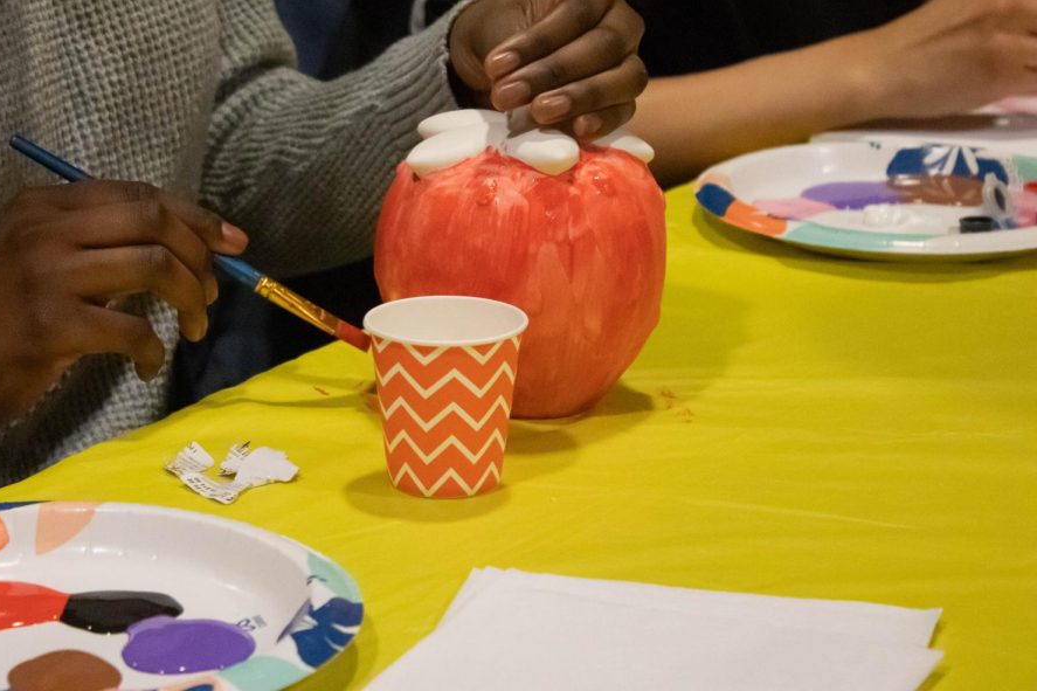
Question: Depth reading at the ceramic pumpkin at pixel (532, 246)? Roughly is fine.
Answer: 1026mm.

Question: Quick one: depth of the blue paintbrush at pixel (219, 261)? Roughly is fine.
Answer: 1090mm.

Question: Could you estimate how far the orange chevron paper cup at pixel (446, 389) is from the camera? Roughly is fine.
Answer: 963mm.

Question: So how far away from us is the point at (716, 472) in this picture? Roughly is fine.
Answer: 993mm.

